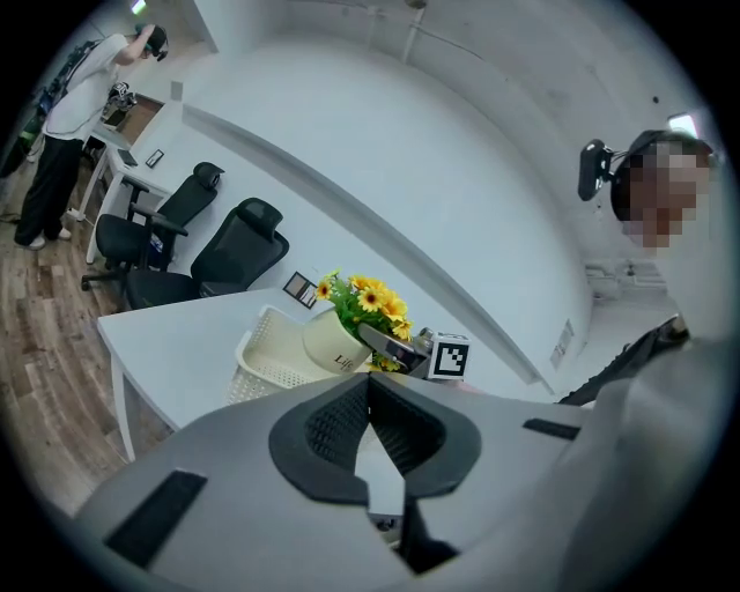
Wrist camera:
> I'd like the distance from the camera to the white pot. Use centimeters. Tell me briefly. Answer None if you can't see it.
Estimated at 25.3 centimeters.
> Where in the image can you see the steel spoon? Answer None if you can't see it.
None
